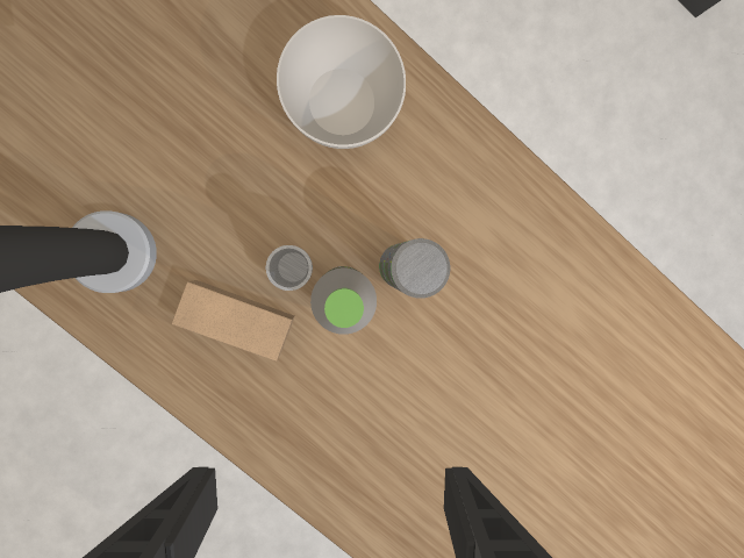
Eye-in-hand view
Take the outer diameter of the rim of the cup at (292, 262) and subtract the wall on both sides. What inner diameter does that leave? Around 1.6 inches
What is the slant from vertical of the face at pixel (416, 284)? Around 90°
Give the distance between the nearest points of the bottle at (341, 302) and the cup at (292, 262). Around 0.4 inches
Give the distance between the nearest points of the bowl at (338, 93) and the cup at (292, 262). Around 4.3 inches
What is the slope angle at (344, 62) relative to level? Around 51°
